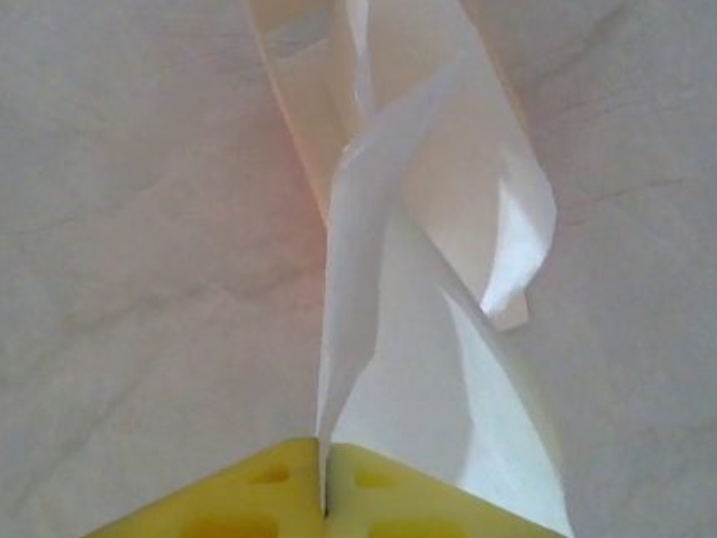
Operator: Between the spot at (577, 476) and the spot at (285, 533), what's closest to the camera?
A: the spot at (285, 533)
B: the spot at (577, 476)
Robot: A
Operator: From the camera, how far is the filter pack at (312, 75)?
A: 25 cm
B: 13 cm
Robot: A
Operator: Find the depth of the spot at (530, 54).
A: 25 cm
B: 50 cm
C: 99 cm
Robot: A
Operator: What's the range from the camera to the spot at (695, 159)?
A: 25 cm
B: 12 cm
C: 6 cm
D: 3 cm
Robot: A
